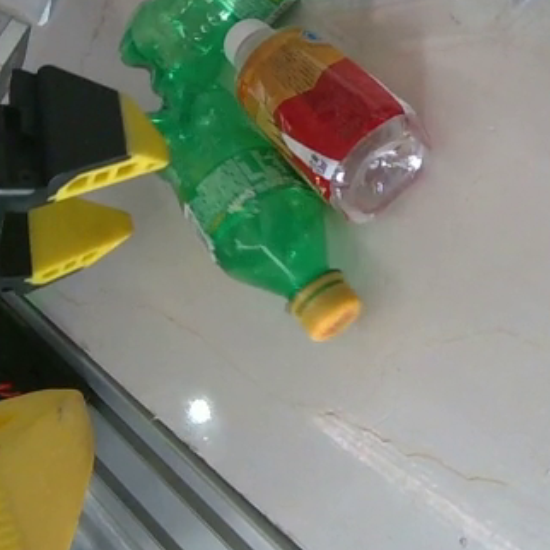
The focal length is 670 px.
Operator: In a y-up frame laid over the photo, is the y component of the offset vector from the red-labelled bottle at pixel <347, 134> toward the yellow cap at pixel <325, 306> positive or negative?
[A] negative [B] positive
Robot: [A] negative
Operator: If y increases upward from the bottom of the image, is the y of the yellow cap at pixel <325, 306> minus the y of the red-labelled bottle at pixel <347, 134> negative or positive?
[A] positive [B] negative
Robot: [B] negative
